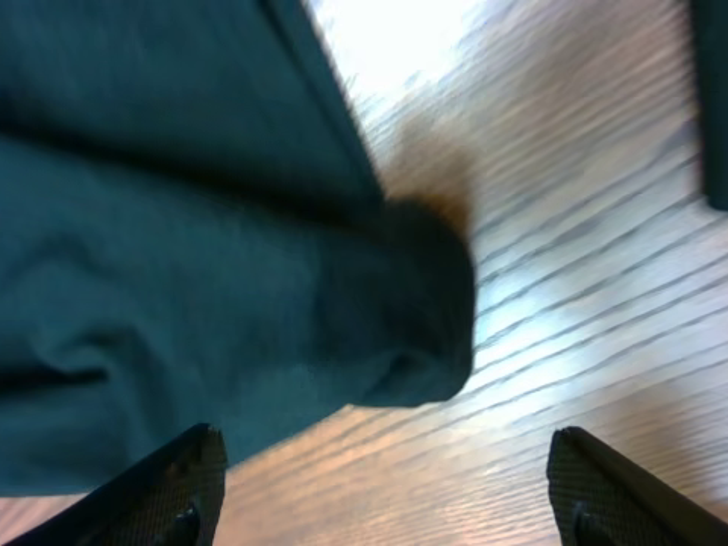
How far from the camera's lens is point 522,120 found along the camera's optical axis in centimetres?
14.4

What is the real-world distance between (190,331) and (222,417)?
0.143ft

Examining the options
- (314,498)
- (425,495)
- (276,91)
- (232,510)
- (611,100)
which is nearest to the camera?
(611,100)

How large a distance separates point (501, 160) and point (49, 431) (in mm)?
256

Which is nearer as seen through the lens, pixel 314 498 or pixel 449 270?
pixel 449 270

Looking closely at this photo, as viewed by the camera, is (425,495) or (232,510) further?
(232,510)

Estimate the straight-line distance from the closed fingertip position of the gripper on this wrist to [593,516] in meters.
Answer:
0.038

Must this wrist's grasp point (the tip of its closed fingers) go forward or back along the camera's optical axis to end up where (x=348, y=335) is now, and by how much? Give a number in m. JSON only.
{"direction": "forward", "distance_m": 0.087}

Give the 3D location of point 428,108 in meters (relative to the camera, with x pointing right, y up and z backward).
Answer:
(0.020, 0.050, -0.149)

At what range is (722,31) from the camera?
0.118 metres

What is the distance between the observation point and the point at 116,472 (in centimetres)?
25.9

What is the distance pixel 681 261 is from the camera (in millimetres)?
152

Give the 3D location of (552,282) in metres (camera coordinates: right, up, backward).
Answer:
(0.065, -0.003, -0.166)

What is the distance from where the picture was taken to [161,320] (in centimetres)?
21.5

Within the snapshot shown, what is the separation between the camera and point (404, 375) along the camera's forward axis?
183 mm

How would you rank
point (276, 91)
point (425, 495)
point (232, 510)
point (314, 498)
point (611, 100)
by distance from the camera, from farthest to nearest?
point (232, 510)
point (314, 498)
point (425, 495)
point (276, 91)
point (611, 100)

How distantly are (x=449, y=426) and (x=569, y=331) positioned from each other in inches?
2.67

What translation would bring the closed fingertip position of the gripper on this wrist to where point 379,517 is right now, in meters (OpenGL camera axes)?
(0.004, -0.090, -0.154)

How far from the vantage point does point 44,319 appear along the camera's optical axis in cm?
22.6

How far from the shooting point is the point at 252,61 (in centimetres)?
15.3

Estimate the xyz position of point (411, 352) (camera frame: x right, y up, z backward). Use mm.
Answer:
(17, -28, -175)

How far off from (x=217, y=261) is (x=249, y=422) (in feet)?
0.256

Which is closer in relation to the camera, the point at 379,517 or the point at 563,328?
the point at 563,328

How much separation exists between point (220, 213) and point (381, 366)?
0.080 metres

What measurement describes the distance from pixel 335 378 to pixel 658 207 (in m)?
0.127

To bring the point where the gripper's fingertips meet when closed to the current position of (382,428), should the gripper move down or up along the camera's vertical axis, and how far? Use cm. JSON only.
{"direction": "down", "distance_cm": 3.4}

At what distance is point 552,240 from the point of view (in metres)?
0.159
